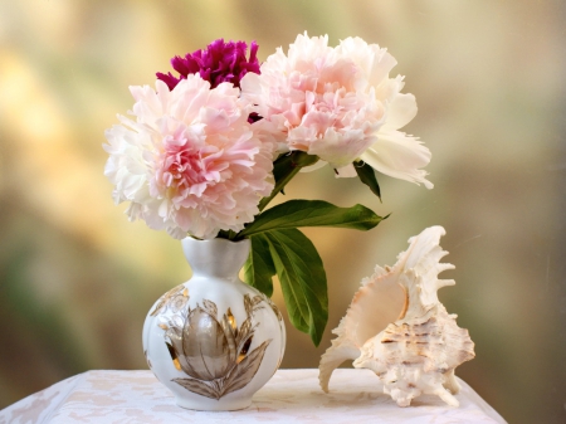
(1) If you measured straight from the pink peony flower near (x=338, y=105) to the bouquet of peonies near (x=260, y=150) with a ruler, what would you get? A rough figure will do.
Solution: 3 inches.
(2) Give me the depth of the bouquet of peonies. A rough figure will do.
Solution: 32 inches.
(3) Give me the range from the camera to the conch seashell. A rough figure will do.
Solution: 34 inches.
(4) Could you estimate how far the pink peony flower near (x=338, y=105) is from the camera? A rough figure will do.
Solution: 31 inches.
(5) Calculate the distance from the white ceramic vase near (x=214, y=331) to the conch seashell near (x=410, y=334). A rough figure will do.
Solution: 7 inches.
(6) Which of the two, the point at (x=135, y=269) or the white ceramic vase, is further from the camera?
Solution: The point at (x=135, y=269).
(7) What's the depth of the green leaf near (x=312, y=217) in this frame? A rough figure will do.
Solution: 35 inches.
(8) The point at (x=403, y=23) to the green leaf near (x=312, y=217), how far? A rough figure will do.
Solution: 13 inches.
